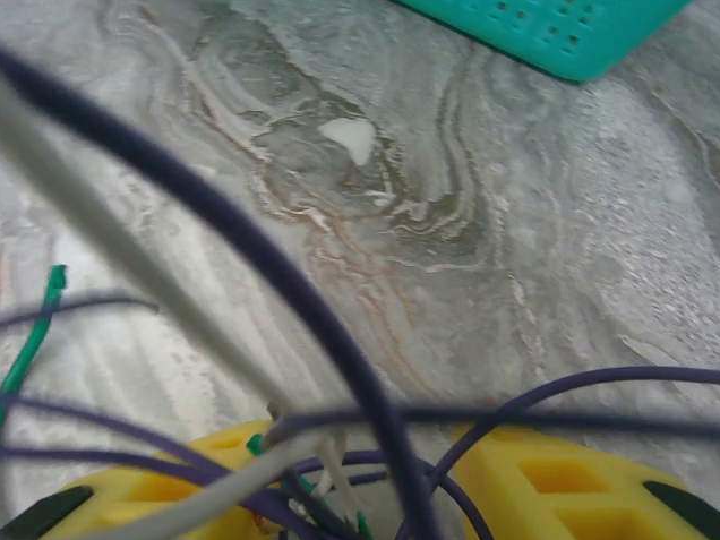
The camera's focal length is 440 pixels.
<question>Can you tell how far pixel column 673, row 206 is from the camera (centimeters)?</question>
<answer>I'd say 16.4 cm.</answer>
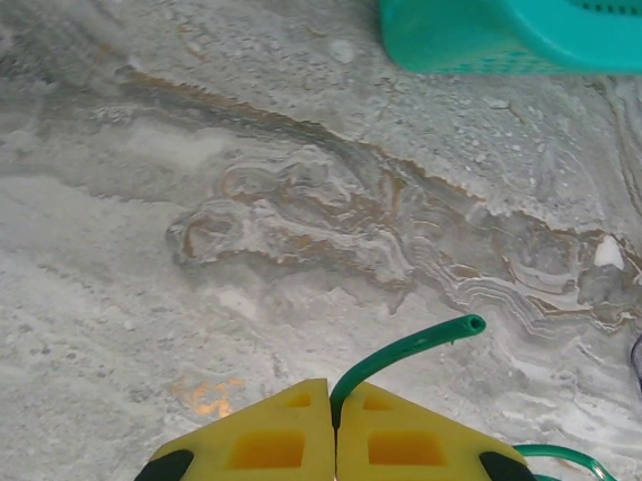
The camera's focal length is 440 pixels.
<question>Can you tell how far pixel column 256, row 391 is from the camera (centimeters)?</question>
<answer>I'd say 17.7 cm.</answer>
